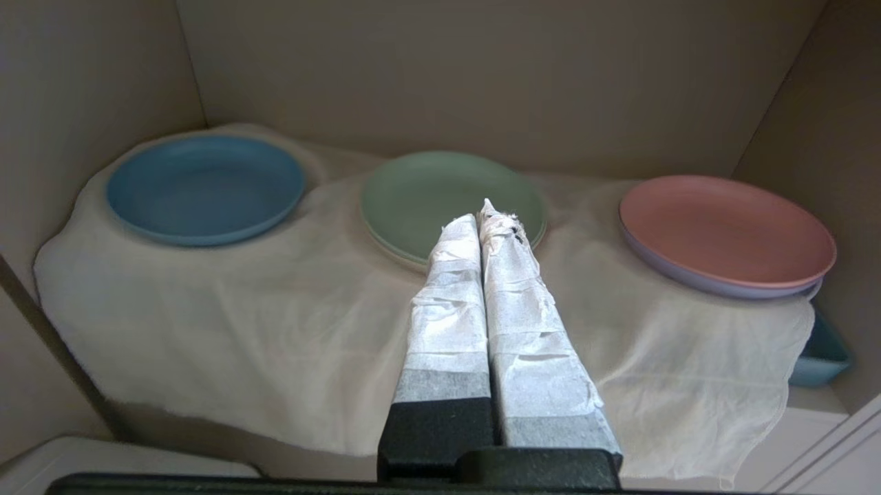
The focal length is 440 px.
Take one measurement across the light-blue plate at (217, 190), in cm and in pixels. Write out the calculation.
Real size ≈ 19.3 cm
Edges: (106, 190), (305, 190)
Apparent size = 305 - 106 = 199 px
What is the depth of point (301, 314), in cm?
39.8
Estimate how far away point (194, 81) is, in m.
0.61
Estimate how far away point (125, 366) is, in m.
0.46
